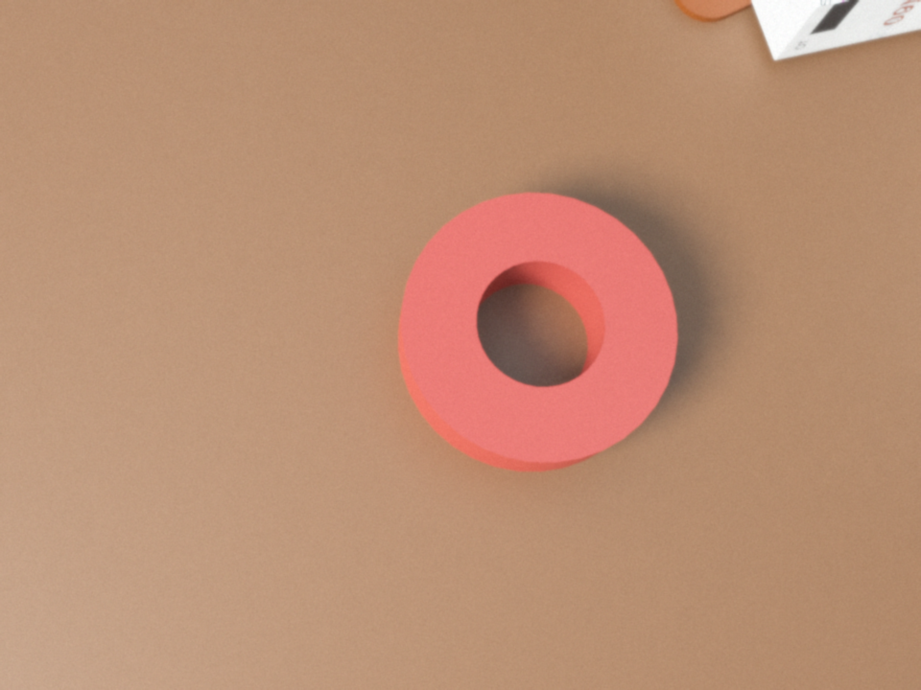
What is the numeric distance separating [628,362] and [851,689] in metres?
0.099

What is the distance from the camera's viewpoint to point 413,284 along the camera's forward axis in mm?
240

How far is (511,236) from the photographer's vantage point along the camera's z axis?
245mm

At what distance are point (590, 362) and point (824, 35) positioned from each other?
11.8cm

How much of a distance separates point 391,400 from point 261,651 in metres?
0.068

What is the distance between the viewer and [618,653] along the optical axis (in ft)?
0.794

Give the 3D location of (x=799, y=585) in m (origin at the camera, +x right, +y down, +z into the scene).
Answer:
(0.086, 0.061, 0.251)

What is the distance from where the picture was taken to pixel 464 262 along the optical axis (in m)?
0.242

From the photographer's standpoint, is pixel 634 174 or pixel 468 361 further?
pixel 634 174

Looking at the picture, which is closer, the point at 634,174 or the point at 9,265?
the point at 9,265

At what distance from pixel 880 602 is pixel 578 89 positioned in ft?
0.521

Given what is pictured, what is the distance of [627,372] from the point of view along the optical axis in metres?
0.240

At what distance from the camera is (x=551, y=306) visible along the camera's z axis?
26.2cm

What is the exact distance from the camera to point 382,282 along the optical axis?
0.259m

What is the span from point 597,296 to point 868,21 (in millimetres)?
117

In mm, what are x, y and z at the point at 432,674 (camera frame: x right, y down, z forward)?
(-7, 79, 237)

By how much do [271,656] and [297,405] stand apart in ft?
0.199

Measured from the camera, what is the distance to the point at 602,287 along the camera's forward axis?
0.802ft

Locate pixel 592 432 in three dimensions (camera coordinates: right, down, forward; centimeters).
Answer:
(3.2, 2.1, 23.5)

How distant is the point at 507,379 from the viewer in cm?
23.6
